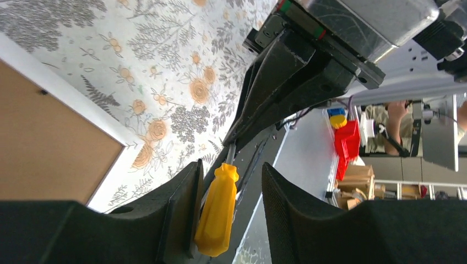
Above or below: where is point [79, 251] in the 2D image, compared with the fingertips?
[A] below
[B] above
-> A
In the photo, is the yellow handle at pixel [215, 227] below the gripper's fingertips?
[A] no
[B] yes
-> B
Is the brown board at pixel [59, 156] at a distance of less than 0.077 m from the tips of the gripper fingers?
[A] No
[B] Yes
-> A
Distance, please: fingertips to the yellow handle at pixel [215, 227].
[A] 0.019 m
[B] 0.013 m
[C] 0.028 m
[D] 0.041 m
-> D
